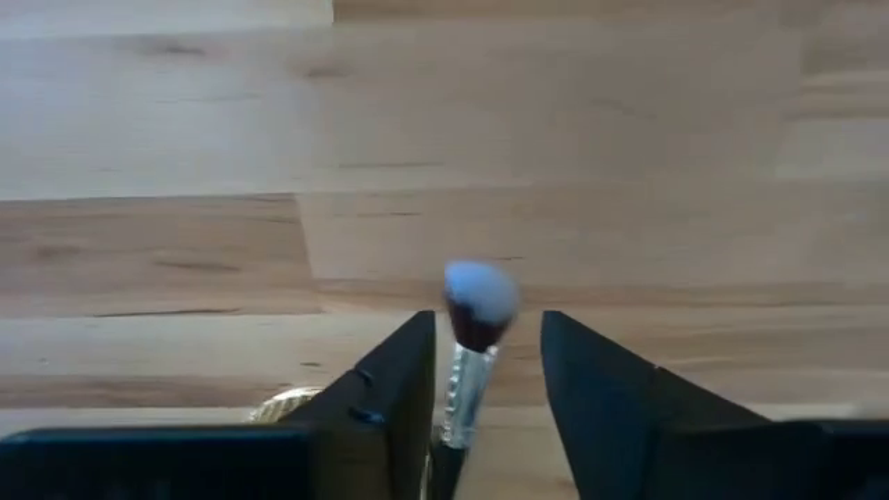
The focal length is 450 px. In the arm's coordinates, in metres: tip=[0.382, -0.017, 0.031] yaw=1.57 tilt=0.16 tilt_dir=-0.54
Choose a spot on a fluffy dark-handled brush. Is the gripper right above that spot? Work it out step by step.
Fluffy dark-handled brush: at (479, 286)
Spot straight below the gripper: (498, 257)
Offset right in the image ~ -0.005 m
Offset up in the image ~ -0.010 m
Image right, in the arm's axes = (cos(yaw), sin(yaw)) = (cos(1.57), sin(1.57)) = (0.001, 1.000)
Image up, in the arm's axes = (-sin(yaw), cos(yaw)) = (-1.000, 0.001)
Move = offset right * image right + offset up * image up = -0.005 * (0.001, 1.000) + (-0.010) * (-1.000, 0.001) = (0.010, -0.005) m
Goal = tip + move = (0.382, -0.017) + (0.010, -0.005) = (0.392, -0.022) m
Length of the move = sqrt(0.010**2 + (-0.005)**2) = 0.011 m
Lined up (within 0.02 m)? 0.011 < 0.02, so yes
